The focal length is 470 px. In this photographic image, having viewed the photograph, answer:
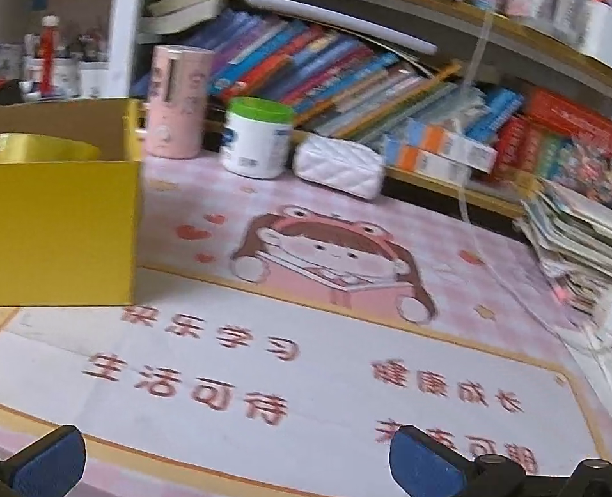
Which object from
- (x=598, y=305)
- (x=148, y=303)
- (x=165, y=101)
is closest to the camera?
(x=148, y=303)

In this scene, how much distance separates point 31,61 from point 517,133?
98.8 cm

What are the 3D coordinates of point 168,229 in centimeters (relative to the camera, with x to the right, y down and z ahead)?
(-14.2, -2.1, 48.3)

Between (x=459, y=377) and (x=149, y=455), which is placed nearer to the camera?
(x=149, y=455)

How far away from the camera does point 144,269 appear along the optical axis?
40.7cm

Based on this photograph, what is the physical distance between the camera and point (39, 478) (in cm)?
8.6

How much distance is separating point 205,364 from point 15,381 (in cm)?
13.2

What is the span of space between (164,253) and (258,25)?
1.630 ft

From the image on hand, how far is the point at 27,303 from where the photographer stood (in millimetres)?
314

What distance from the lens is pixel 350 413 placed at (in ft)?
1.029

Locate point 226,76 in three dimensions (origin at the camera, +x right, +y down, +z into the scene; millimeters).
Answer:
(-129, -301, 783)

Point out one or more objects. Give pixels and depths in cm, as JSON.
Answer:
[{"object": "tape roll", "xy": [45, 149], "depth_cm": 31.5}, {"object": "green lid", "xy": [261, 112], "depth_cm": 62.7}, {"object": "pink cylindrical container", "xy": [180, 102], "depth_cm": 64.0}, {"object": "white quilted pouch", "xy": [339, 166], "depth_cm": 67.1}]

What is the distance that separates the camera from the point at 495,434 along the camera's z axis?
0.329 m

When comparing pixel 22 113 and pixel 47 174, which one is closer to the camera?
pixel 47 174

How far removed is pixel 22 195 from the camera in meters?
0.269

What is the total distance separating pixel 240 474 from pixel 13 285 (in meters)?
0.213

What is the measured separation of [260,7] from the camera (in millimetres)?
708

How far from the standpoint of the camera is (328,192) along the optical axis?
0.690m
